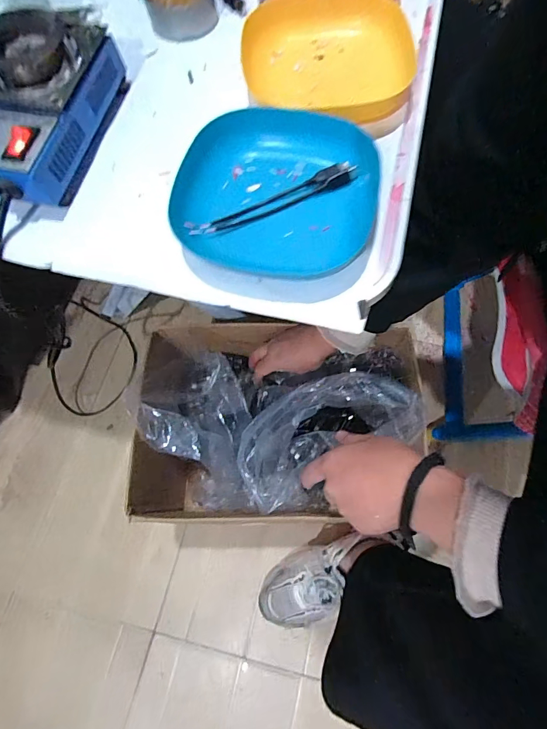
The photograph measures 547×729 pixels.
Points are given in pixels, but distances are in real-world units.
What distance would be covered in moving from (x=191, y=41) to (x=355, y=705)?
699 millimetres

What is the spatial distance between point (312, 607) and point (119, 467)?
0.418 m

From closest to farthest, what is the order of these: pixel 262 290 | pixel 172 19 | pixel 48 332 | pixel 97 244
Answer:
pixel 262 290 < pixel 97 244 < pixel 172 19 < pixel 48 332

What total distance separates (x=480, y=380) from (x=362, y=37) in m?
0.613

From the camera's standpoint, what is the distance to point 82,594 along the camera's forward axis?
734 millimetres

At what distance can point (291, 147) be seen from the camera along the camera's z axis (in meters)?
0.300

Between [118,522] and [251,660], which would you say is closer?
[251,660]

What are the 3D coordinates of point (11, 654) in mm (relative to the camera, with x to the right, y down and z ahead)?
(-408, 455, 721)

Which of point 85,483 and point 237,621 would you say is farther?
point 85,483

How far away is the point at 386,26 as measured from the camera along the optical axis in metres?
0.326

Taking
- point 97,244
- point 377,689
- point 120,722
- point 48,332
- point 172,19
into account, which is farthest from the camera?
point 48,332

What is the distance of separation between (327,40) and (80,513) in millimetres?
802

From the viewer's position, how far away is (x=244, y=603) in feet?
2.312

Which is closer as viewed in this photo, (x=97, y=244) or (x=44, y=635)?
(x=97, y=244)

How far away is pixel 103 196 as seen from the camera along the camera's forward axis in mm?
323

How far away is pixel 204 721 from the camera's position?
660 mm

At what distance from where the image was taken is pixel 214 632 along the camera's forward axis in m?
0.700

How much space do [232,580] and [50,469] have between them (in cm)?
38.5

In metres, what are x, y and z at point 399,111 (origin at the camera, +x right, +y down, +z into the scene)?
(0.108, -0.215, 0.311)

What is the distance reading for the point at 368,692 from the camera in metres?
0.432

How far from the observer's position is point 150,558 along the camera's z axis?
0.743m

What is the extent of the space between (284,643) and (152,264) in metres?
0.655

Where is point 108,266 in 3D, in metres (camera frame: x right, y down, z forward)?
(-0.119, -0.076, 0.304)
